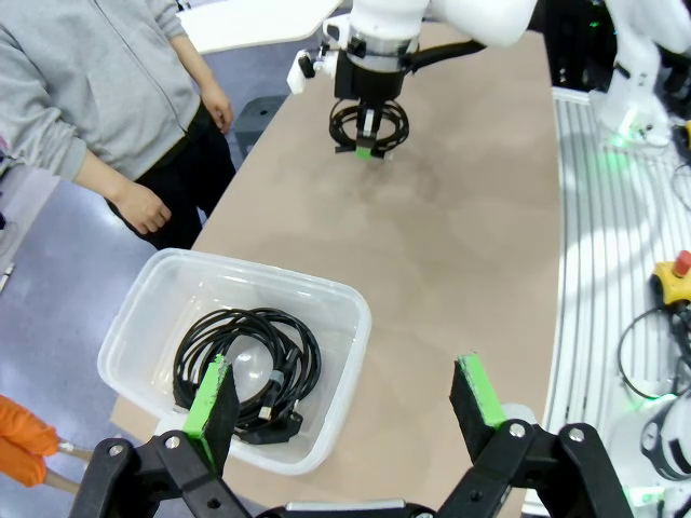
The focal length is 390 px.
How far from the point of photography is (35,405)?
157.6 cm

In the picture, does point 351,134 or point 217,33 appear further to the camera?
point 217,33

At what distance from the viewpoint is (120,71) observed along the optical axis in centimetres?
67.3

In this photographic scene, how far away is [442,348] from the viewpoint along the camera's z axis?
0.484 meters

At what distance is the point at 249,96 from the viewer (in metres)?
2.459

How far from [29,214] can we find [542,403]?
3.585m

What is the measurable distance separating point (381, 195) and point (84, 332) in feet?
6.182

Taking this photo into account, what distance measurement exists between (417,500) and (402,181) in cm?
48.4

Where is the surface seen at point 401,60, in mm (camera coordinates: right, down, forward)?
(71, -256, 439)

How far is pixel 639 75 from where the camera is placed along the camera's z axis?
638mm

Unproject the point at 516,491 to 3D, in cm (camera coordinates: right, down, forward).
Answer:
(20.0, 26.0, 37.1)

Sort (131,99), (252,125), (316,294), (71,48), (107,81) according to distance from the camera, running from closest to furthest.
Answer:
(316,294) < (71,48) < (107,81) < (131,99) < (252,125)

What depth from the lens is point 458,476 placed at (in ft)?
1.297

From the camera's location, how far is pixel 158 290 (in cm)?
51.5

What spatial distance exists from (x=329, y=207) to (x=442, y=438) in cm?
39.9

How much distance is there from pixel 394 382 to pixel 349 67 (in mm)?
404

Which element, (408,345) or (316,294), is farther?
(408,345)

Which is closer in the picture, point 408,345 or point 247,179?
point 408,345

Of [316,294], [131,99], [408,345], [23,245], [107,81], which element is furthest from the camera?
[23,245]

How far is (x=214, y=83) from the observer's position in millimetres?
965

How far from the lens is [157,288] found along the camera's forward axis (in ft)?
1.682

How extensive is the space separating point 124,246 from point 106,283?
0.800 ft

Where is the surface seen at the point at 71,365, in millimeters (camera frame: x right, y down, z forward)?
(-1429, 517, 1666)
